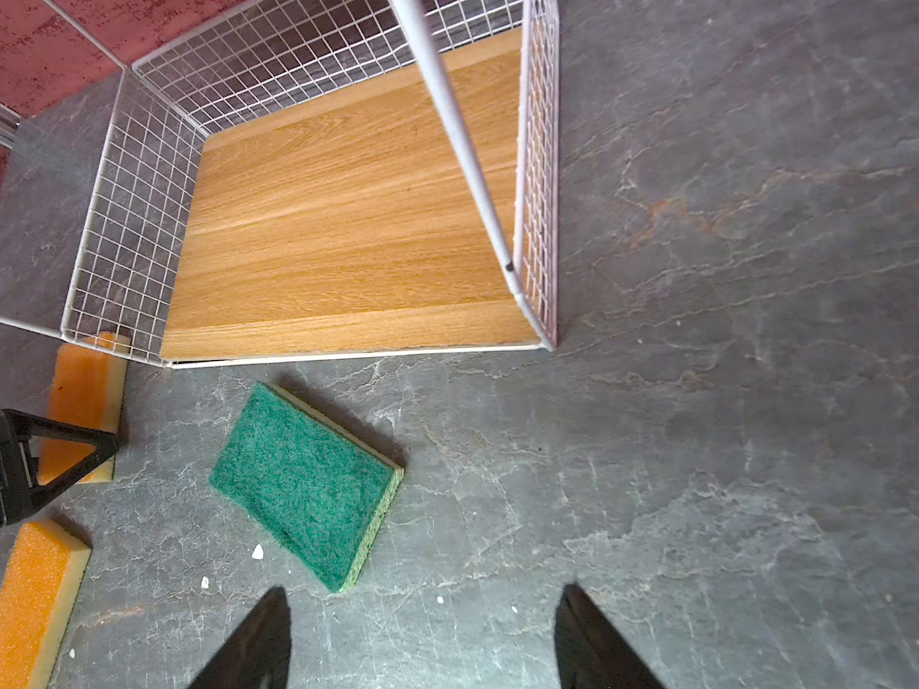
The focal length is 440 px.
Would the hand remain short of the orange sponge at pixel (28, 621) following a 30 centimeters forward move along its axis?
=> no
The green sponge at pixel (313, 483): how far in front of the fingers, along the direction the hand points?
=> That'd be 13.5 centimeters.
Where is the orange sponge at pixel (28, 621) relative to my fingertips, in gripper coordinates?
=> Move the gripper 29.3 centimeters to the left, 22.5 centimeters down and 15.7 centimeters forward.
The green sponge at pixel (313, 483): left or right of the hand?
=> Should be left.
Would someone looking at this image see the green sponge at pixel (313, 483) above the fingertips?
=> Yes.
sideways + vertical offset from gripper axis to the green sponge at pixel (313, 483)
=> The sideways and vertical offset from the gripper's axis to the green sponge at pixel (313, 483) is 5.6 centimeters to the left and 8.2 centimeters down.
